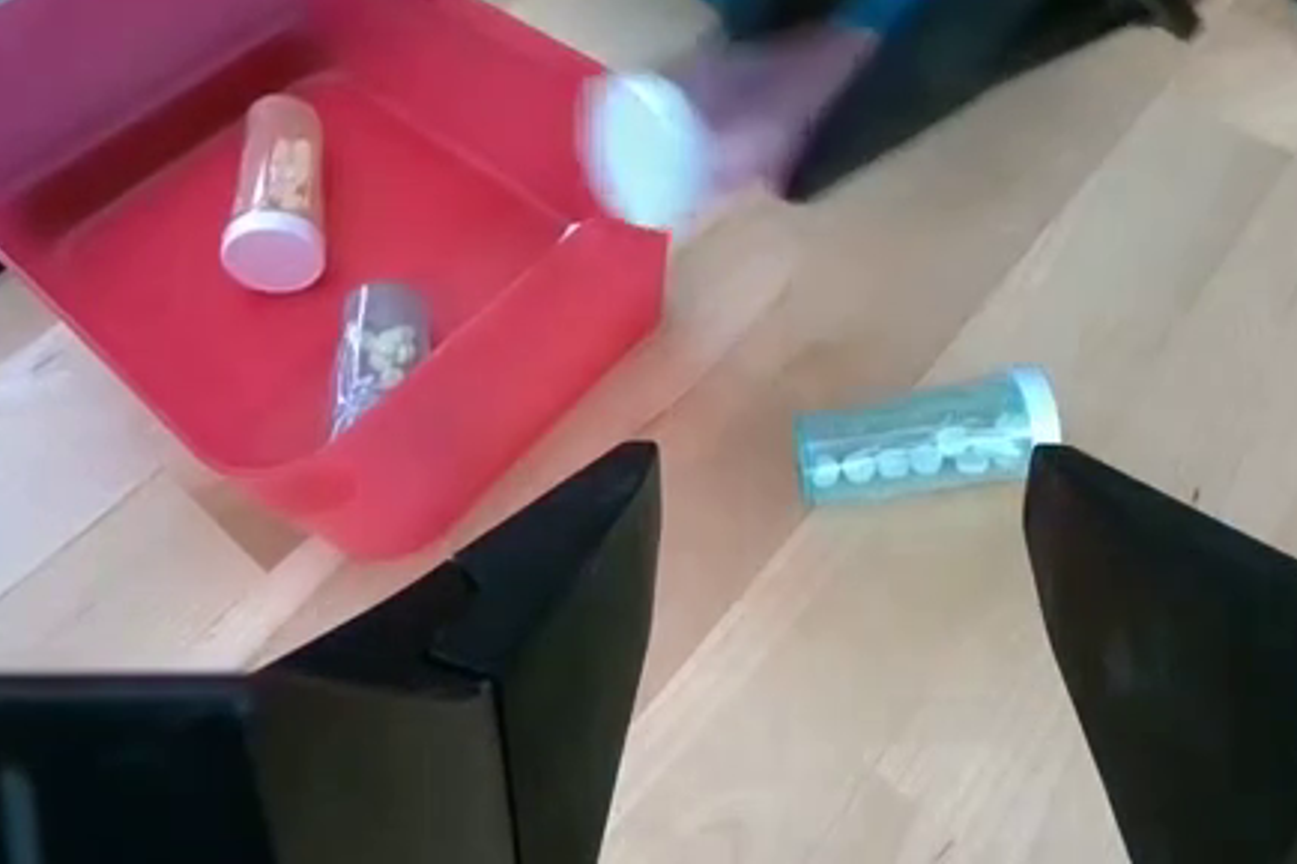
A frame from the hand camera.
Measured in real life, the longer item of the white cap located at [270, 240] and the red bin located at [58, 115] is the red bin.
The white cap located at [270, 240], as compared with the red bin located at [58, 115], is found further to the right in the image.
